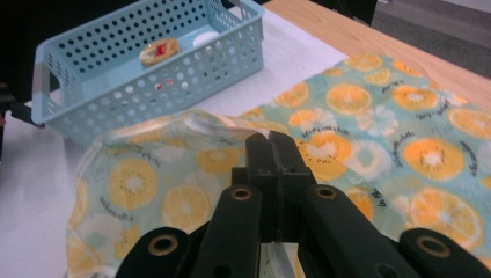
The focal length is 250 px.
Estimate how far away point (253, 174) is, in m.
0.08
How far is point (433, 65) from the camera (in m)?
0.34
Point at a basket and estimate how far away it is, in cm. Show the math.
Location: (115, 93)
Endpoints: (33, 103), (260, 18)
Size in the image = sqrt((260 - 33)**2 + (103 - 18)**2) = 242 px
Physical size ~ 28.4 cm
Depth = focal length * physical size / size in the image = 250 * 28.4 / 242 = 29.3 cm
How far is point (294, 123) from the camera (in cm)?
29.7
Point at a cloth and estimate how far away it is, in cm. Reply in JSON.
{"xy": [390, 136], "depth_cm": 25.9}
